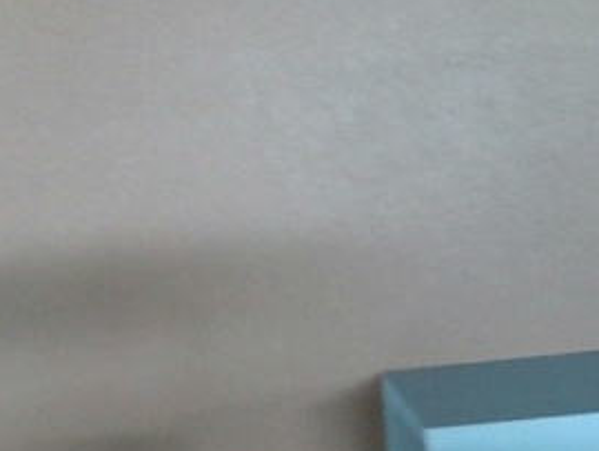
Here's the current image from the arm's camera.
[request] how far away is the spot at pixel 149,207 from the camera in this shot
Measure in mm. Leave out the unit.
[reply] 305
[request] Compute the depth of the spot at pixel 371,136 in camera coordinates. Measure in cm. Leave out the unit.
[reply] 30.9
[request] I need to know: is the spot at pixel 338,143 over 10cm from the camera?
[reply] Yes
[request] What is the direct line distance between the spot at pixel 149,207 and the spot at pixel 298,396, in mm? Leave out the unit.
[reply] 87
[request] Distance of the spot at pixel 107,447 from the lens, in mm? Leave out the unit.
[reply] 306
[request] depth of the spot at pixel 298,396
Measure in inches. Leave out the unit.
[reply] 12.2
